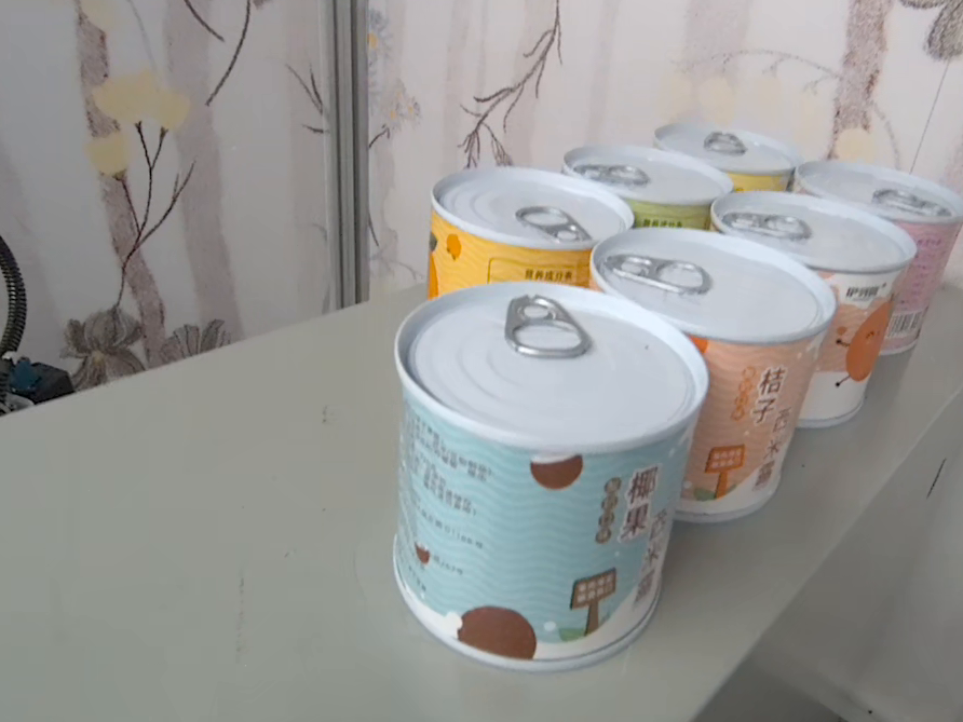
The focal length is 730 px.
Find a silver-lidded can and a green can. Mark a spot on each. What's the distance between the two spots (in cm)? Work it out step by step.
Silver-lidded can: pixel (749, 155), depth ≈ 37.0 cm
Green can: pixel (670, 187), depth ≈ 30.8 cm
Difference across the image ≈ 6.0 cm
Depth difference = 37.0 − 30.8 = 6.2 cm
Distance = √(difference across the image² + depth difference²) = √(6.0² + 6.2²) = 8.6 cm
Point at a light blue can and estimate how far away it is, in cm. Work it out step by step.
Pixel: (555, 389)
Edge pixels: (400, 476), (682, 478)
Size in pixels = √((682 − 400)² + (478 − 476)²) = 282 px
Physical size ≈ 6.4 cm
Distance = focal length × physical size ÷ size in pixels = 730 × 6.4 ÷ 282 = 16.6 cm
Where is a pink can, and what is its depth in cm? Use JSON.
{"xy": [937, 200], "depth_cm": 32.9}
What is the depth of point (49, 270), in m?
0.71
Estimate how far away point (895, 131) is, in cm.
50.1
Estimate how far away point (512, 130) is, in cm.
72.8
